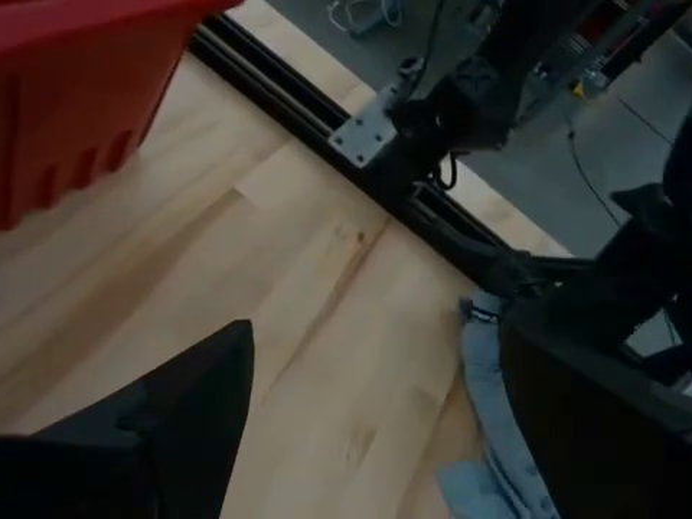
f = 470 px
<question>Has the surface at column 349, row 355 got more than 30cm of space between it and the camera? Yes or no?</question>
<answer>Yes</answer>
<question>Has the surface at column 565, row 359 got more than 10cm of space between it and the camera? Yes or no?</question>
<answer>No</answer>
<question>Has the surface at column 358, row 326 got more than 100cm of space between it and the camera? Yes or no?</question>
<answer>No</answer>
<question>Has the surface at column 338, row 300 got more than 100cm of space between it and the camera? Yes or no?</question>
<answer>No</answer>
